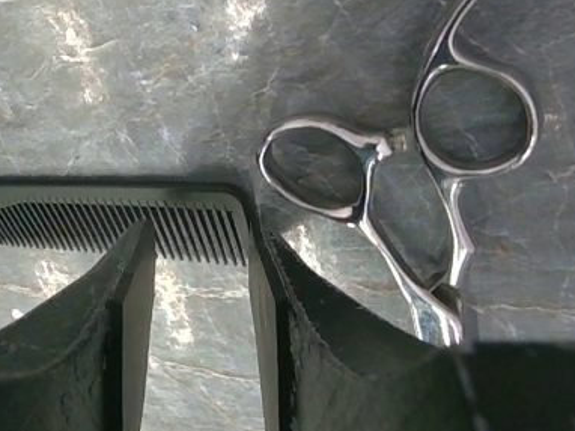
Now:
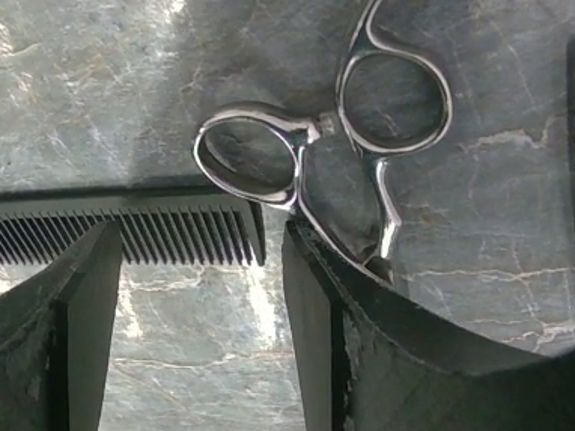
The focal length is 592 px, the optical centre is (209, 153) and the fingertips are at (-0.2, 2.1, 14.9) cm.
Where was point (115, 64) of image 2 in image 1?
[189, 64]
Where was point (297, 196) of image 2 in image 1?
[364, 214]
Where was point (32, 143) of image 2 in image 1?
[101, 139]
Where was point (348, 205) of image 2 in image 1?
[419, 227]
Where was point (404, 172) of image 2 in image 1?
[482, 197]
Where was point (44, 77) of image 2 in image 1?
[119, 74]
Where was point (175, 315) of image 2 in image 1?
[229, 324]
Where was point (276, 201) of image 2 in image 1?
[341, 217]
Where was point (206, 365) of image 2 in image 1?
[255, 379]
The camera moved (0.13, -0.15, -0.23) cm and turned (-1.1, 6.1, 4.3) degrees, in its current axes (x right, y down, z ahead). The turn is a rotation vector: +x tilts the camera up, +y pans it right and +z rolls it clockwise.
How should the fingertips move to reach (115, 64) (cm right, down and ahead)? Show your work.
In image 1: (189, 64)
Lens distortion: small
Without the rotation = (189, 64) rotated by (1.1, -6.1, -4.3) degrees = (118, 56)
Shift in y = 56 − 64 = -8 px, too small to triangulate
Depth by eye ≈ 13.2 cm
Right of the camera = (x − centre x) × depth / focal length = (115 − 209) × 13.2 / 592 = -2.1 cm
Down from the camera = (y − centre y) × depth / focal length = (64 − 153) × 13.2 / 592 = -2.0 cm
Offset = (right, down, depth) − fingertips = (-2.1, -2.0, 13.2) − (-0.2, 2.1, 14.9) = (-1.9, -4.1, -1.7) cm
Is that point where the fingertips would close? no
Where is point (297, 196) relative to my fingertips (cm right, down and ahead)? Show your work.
In image 1: (364, 214)
Lens distortion: small
Without the rotation = (364, 214) rotated by (1.1, -6.1, -4.3) degrees = (302, 192)
Shift in x = 302 − 297 = 5 px, too small to triangulate
Depth by eye ≈ 14.0 cm
Right of the camera = (x − centre x) × depth / focal length = (297 − 209) × 14.0 / 592 = 2.1 cm
Down from the camera = (y − centre y) × depth / focal length = (196 − 153) × 14.0 / 592 = 1.0 cm
Offset = (right, down, depth) − fingertips = (2.1, 1.0, 14.0) − (-0.2, 2.1, 14.9) = (2.3, -1.1, -0.9) cm
Is that point where the fingertips would close? maybe
